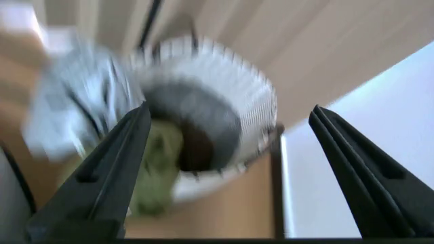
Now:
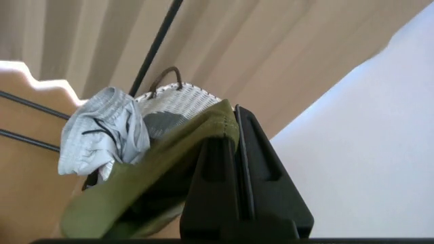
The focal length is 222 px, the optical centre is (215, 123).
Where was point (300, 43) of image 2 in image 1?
out of view
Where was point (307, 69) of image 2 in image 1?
[386, 30]
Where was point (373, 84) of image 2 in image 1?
out of view
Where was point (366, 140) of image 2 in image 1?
out of view
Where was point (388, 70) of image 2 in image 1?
out of view
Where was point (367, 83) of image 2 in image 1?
out of view
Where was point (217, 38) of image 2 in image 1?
out of view
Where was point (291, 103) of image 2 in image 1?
[350, 74]
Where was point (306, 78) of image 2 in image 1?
[380, 43]
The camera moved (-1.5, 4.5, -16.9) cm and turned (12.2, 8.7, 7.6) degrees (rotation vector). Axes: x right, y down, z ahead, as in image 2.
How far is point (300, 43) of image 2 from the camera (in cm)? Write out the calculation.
Same point in image 1: out of view, so can't triangulate
Depth by eye ~ 95.1 cm
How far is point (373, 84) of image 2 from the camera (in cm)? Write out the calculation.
Same point in image 1: out of view, so can't triangulate
Depth by eye ~ 82.7 cm
